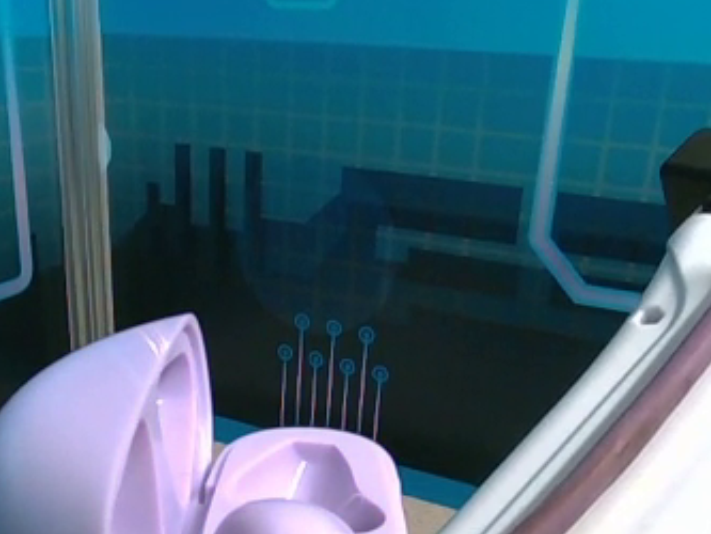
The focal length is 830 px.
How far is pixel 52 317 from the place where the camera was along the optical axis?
93.5cm

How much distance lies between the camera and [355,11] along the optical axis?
0.775m

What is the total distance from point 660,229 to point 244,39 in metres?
0.421

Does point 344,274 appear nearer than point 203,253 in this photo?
Yes

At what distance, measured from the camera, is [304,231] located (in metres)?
0.850

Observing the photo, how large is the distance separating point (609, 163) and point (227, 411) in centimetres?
48.9

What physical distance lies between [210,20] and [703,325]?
2.392 feet

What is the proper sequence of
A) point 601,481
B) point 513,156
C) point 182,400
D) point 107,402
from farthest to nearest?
point 513,156 > point 601,481 > point 182,400 > point 107,402

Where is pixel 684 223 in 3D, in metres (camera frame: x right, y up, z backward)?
(0.084, 0.011, -0.222)

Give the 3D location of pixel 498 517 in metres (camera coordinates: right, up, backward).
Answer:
(0.030, -0.053, -0.173)

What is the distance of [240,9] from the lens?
0.819 metres

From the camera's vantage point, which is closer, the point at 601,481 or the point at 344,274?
the point at 601,481

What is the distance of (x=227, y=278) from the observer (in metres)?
0.901

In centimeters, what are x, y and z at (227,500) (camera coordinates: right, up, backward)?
(-1.2, -2.2, -7.8)

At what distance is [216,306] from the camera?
36.06 inches

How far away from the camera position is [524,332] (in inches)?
30.78

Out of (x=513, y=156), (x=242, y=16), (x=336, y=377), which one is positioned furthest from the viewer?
(x=336, y=377)

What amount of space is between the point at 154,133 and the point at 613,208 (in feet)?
1.545

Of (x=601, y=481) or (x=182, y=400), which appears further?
(x=601, y=481)

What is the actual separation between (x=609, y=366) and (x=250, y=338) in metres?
0.736

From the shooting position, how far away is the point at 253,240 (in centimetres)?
87.7

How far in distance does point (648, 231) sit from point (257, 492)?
68.8 cm

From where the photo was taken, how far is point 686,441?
17.2 cm
